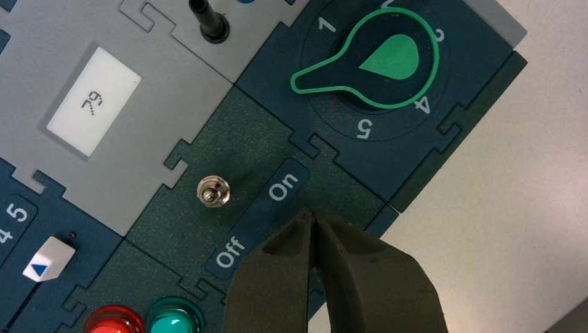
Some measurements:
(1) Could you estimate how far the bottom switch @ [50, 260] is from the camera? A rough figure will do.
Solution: I'd say 14 centimeters.
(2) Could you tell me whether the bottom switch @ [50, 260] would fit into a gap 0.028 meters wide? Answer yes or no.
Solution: Yes
